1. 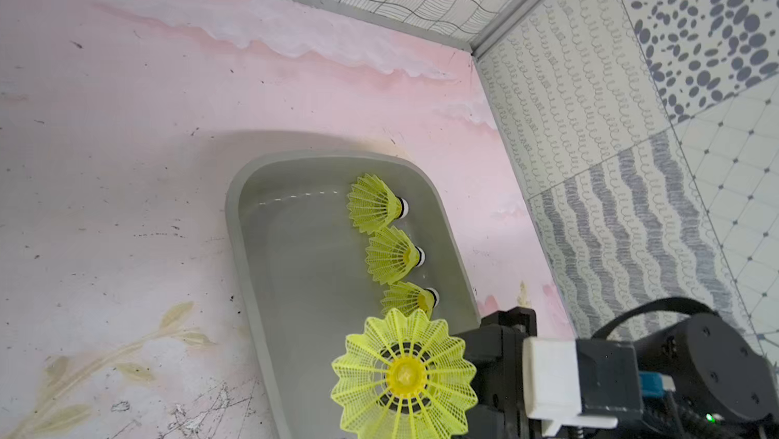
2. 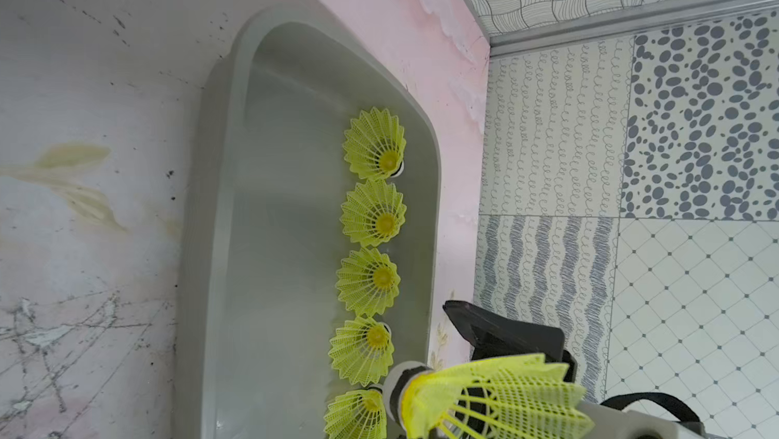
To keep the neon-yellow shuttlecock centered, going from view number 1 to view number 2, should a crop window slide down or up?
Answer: Up.
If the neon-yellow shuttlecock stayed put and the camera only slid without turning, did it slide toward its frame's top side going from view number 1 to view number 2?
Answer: No.
